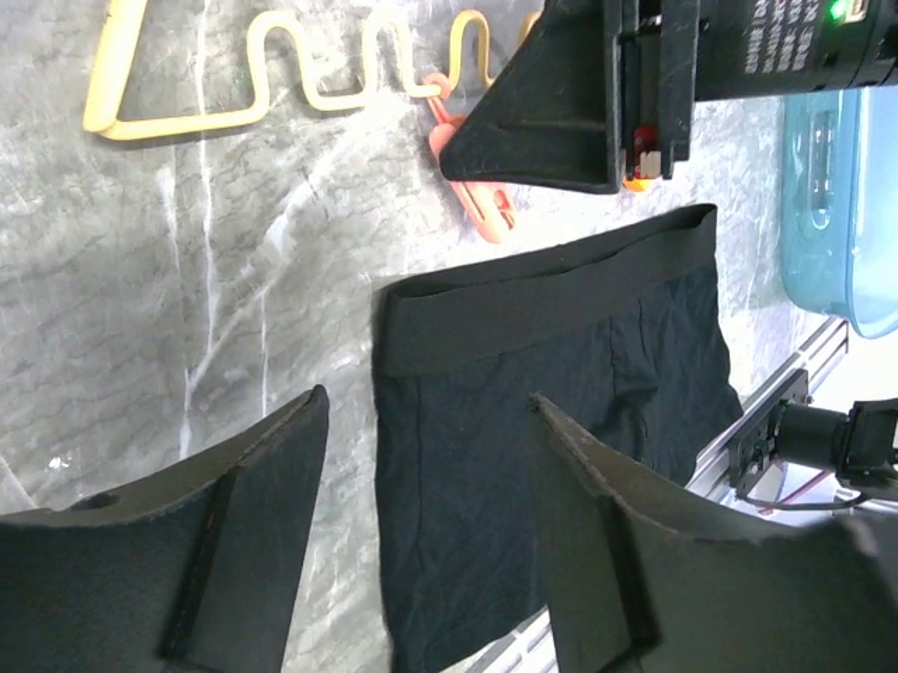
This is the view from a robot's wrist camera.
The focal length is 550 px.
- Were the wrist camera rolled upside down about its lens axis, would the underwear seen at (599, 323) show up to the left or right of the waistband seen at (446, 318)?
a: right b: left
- b
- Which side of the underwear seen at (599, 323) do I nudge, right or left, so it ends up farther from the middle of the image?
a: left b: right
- a
